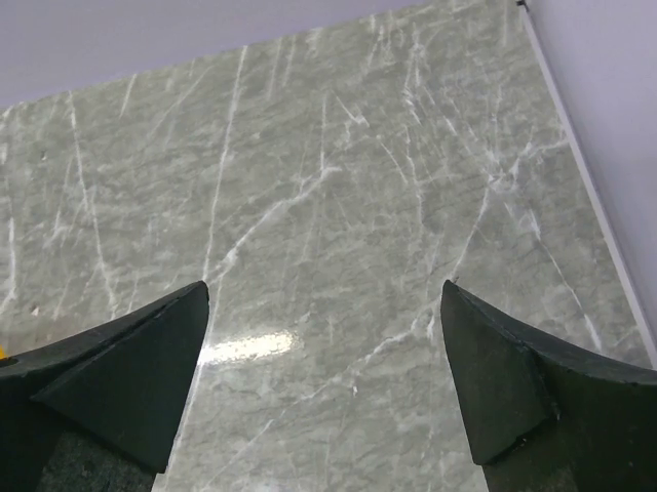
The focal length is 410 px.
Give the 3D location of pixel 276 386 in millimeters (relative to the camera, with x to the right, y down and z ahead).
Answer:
(-57, 138, 387)

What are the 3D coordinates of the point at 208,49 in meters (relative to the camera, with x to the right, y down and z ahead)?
(-0.160, -0.244, 0.503)

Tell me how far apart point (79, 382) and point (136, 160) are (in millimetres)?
465

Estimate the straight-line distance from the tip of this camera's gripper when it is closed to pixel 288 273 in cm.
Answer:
27.1

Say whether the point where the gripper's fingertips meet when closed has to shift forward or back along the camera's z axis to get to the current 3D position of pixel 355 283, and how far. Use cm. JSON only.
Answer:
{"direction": "forward", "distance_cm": 25.4}

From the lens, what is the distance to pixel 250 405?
0.386 m

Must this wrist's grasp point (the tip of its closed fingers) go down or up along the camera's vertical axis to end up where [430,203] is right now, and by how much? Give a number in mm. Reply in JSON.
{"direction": "up", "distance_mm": 60}

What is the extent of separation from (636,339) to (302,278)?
311 mm

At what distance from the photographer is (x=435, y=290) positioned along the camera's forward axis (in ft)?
1.282

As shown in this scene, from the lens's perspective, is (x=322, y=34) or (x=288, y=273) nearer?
(x=288, y=273)

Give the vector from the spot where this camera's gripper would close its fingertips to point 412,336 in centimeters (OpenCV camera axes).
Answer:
(7.7, 6.9, 23.3)

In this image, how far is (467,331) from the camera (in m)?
0.118

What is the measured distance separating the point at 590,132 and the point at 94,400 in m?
0.471

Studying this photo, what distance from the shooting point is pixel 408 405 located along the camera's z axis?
0.366m

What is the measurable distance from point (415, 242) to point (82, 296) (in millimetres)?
367

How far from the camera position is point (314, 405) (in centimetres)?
37.8

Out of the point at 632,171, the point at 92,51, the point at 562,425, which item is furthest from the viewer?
the point at 92,51

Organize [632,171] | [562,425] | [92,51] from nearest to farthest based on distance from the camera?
[562,425] < [632,171] < [92,51]

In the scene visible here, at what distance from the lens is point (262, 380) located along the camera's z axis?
0.391 metres

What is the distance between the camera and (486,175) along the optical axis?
415mm

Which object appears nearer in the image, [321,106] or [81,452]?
[81,452]

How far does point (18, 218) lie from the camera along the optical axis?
1.584ft

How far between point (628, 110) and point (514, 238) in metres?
0.150

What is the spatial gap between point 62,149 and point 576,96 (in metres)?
0.604

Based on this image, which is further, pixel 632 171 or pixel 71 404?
pixel 632 171

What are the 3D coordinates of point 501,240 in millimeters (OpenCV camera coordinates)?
(162, -3, 395)

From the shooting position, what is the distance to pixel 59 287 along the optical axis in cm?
45.0
